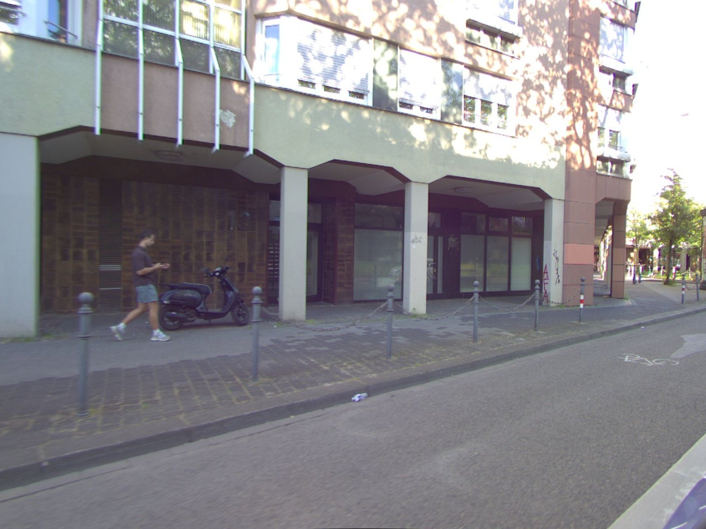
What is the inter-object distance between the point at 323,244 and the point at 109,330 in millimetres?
6786

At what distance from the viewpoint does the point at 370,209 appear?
624 inches

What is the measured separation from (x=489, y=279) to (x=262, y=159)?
31.0 feet

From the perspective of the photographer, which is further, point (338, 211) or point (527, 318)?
point (338, 211)

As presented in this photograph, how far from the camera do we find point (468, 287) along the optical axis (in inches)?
586

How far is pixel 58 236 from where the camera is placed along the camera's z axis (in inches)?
367

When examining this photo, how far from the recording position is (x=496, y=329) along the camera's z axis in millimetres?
8544

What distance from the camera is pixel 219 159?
32.8 ft

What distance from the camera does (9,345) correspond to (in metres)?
6.50

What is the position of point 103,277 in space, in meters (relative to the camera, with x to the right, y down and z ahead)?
(-5.42, 0.26, 9.72)

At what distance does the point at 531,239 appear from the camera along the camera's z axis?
16215mm

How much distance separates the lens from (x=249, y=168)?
10298 mm

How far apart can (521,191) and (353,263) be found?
5668 mm

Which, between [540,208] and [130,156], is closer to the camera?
[130,156]

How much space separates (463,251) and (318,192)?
5.63 metres

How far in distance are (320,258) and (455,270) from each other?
185 inches

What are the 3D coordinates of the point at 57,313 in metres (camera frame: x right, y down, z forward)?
(-6.09, 0.97, 9.24)

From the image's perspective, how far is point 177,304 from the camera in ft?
26.6

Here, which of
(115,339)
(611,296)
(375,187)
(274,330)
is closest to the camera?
(115,339)

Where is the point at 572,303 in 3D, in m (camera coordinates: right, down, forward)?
(6.66, 1.16, 13.13)

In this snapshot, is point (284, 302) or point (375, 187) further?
point (375, 187)

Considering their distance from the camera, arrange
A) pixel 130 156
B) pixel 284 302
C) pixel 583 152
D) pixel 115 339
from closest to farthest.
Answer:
1. pixel 115 339
2. pixel 284 302
3. pixel 130 156
4. pixel 583 152

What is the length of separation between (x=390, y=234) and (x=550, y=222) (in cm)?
478
